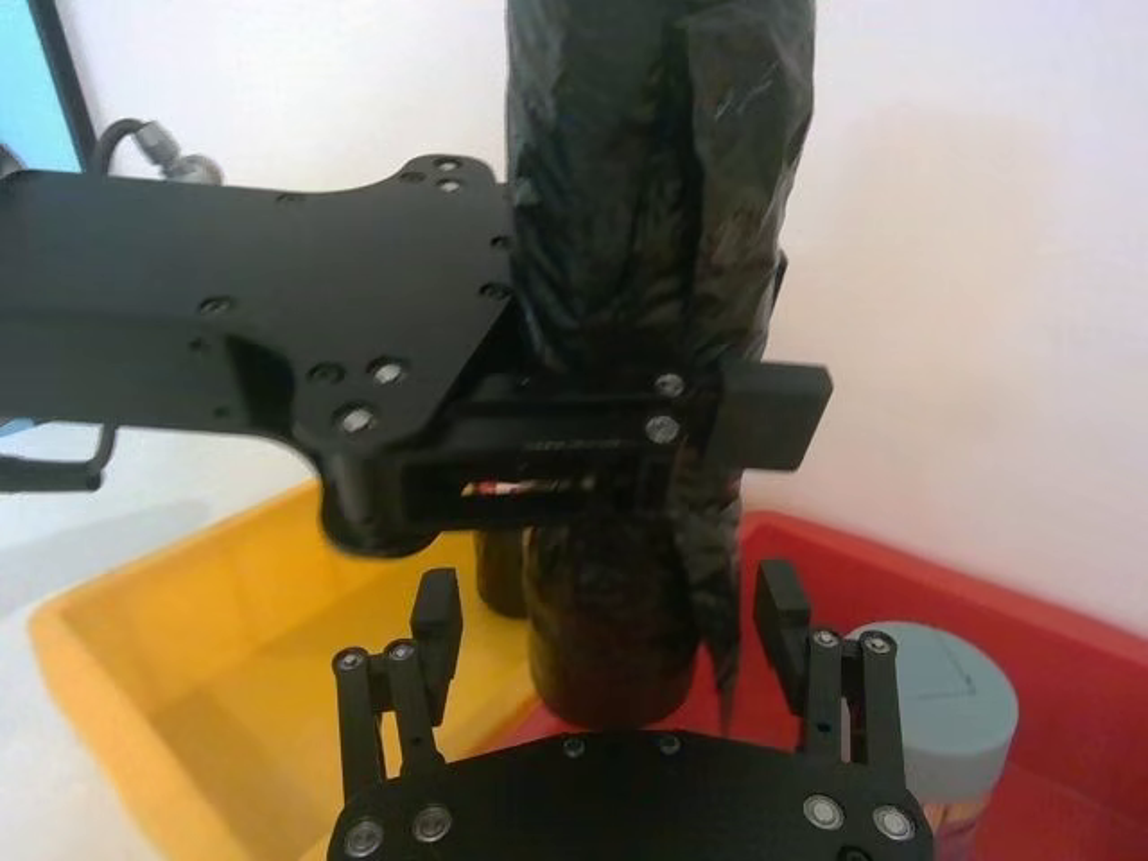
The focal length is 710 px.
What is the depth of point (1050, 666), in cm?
23.9
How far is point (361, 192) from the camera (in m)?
0.138
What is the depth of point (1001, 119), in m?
0.210
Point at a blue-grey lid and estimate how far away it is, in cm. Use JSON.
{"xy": [958, 700], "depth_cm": 19.5}
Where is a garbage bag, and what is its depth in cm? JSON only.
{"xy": [659, 115], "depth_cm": 9.1}
